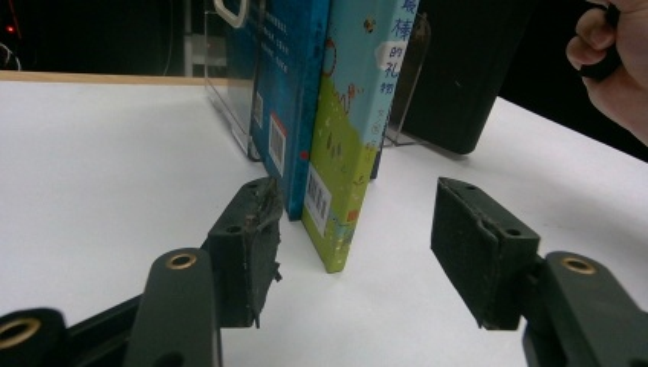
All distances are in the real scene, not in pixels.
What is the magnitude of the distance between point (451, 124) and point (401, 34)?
0.235 meters

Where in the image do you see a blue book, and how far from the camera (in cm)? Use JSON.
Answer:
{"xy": [295, 92], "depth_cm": 18.0}

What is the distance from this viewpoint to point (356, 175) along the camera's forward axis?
0.495 feet

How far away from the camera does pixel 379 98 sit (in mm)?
131

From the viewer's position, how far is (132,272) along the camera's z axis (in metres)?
0.163

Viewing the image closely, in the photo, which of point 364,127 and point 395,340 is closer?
point 364,127

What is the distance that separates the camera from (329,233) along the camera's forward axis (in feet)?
0.600

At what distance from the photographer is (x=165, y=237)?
0.613 ft

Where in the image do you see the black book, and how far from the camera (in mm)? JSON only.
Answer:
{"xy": [459, 75], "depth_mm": 309}

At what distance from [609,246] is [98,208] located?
38.1 cm

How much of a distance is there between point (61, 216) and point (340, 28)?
18.1 cm

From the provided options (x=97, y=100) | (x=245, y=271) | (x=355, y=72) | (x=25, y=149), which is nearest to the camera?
(x=245, y=271)

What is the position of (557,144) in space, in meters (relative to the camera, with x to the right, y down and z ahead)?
(0.329, -0.057, 0.468)

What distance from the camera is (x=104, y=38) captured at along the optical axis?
1426 mm

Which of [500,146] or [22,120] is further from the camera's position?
[500,146]

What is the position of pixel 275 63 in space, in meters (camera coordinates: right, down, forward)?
(-0.030, -0.075, 0.204)

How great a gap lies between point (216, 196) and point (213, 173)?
0.093ft

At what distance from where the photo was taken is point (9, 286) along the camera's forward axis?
0.475 feet

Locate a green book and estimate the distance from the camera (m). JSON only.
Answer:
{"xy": [344, 153], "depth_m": 0.156}

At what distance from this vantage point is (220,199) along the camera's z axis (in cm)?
22.5

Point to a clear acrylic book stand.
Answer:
(230, 115)
